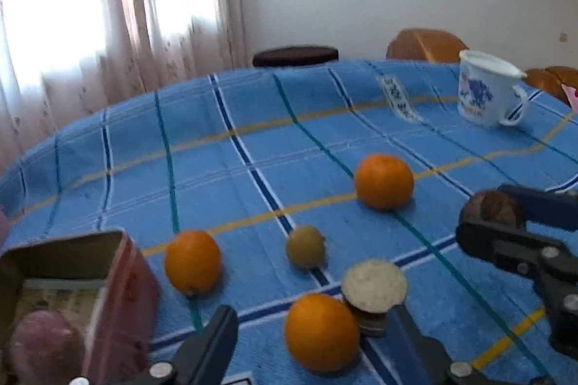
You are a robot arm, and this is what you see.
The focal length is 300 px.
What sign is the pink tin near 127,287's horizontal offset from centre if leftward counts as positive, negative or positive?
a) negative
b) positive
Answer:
b) positive
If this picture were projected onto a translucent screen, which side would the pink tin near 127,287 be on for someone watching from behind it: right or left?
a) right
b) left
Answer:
a) right
